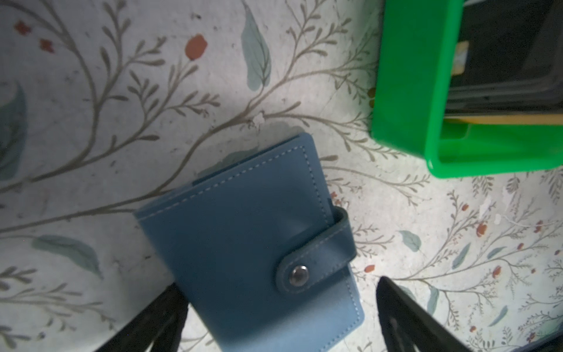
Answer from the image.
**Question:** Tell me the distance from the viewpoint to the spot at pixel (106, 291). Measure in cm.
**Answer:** 8.7 centimeters

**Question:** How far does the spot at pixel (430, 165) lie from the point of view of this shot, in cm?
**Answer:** 7.0 centimeters

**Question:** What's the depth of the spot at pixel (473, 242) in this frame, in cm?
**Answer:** 15.8 centimeters

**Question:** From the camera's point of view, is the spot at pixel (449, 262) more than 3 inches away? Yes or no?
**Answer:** Yes

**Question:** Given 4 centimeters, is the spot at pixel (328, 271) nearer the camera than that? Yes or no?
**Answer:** No

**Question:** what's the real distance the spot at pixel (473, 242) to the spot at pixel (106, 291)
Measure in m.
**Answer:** 0.242 meters

